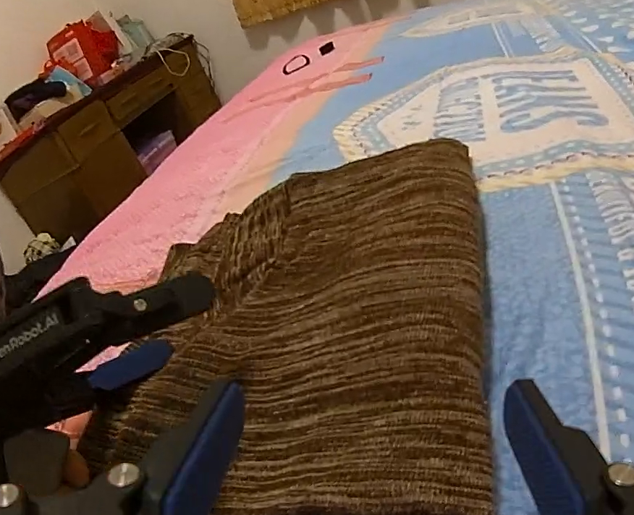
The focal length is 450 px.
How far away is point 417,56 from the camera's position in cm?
65.6

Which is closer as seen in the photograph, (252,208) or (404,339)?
(404,339)

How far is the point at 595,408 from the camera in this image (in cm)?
14.1

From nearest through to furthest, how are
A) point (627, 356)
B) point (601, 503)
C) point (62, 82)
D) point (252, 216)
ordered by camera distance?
1. point (601, 503)
2. point (627, 356)
3. point (252, 216)
4. point (62, 82)

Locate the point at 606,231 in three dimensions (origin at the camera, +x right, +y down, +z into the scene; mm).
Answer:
(160, -16, 208)

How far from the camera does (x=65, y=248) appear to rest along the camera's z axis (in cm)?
167.4

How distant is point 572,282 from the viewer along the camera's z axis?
0.195 metres

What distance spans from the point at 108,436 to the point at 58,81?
1.922 meters

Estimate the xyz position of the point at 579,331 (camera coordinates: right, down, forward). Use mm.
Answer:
(117, 33, 171)

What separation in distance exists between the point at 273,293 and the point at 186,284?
71 mm

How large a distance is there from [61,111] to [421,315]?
1702mm

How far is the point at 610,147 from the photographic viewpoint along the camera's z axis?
0.864 feet

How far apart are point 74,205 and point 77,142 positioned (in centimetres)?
25.0

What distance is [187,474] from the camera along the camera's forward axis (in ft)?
0.241

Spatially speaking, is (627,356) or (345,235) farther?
(345,235)

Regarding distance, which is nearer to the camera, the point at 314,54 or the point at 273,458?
the point at 273,458

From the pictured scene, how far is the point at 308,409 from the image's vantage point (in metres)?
0.171

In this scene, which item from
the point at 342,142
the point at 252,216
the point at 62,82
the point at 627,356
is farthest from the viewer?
the point at 62,82

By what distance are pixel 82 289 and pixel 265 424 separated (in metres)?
0.093

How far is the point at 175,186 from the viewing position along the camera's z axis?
20.99 inches

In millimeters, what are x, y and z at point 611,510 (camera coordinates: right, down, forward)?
(50, 45, 55)

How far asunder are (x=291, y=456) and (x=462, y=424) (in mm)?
66

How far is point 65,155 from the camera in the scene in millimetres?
1423
